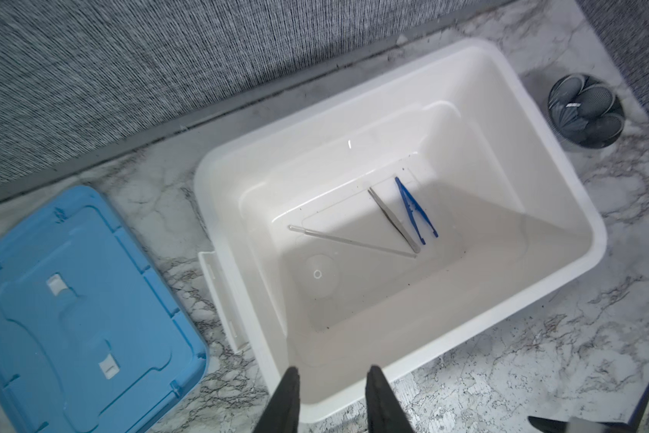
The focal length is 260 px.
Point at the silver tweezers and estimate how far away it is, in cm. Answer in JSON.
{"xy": [393, 220], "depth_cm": 40.1}
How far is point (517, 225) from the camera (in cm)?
30.5
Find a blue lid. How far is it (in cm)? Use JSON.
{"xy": [71, 318], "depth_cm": 36.7}
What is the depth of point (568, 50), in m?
0.458
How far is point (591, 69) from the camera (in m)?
0.454
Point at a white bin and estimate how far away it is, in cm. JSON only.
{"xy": [509, 139], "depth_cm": 27.2}
